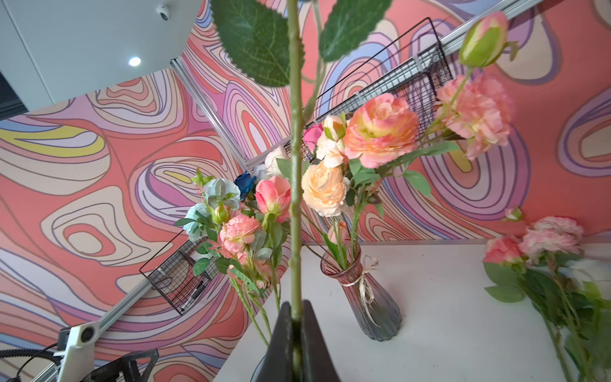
the spot at 472,364 camera distance: 377 mm
the spot at 444,39 distance from viewpoint: 387 mm
depth diff the spot at 39,131 - the spot at 536,141: 201 mm
farther item, the spot at 109,123 vs the spot at 367,105: the spot at 109,123
the spot at 66,211 z distance from camera: 624 mm
est. distance the spot at 367,105 to the spot at 66,211: 852 mm
est. distance the spot at 39,131 to the spot at 444,39: 1035 mm
